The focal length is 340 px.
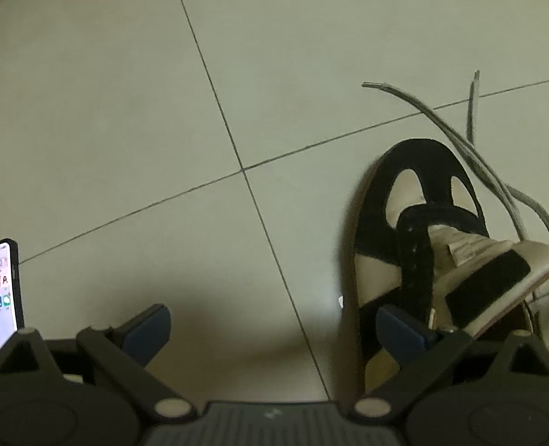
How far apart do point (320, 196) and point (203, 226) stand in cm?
9.4

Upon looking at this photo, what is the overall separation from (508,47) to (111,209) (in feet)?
1.548

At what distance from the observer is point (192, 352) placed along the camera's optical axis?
0.779 ft

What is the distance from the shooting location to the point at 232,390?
229mm

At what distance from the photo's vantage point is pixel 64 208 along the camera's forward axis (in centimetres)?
27.3

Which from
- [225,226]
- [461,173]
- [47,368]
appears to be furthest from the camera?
[225,226]

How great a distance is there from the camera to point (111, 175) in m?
0.278

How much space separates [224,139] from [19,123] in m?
0.260

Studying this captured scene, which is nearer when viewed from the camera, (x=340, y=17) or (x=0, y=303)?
(x=0, y=303)

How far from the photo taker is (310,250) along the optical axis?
25.3 cm

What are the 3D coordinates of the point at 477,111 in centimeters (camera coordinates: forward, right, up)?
(28.0, 19.9, 11.0)

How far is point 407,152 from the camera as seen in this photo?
0.744 ft

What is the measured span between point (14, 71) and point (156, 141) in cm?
28.8

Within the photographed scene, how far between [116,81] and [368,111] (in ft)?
0.827

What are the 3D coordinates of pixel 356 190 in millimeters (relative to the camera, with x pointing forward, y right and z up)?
(264, 65, 26)

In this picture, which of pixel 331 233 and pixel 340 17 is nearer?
pixel 331 233

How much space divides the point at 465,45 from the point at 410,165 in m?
0.216

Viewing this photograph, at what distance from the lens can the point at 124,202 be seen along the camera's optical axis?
27.1 cm

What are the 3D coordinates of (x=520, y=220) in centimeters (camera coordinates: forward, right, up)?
(24.8, 22.0, 0.3)

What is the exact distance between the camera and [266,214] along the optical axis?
10.32 inches

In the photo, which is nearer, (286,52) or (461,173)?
(461,173)

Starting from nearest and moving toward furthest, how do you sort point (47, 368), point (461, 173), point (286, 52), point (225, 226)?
point (47, 368), point (461, 173), point (225, 226), point (286, 52)

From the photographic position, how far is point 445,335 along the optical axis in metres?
0.092
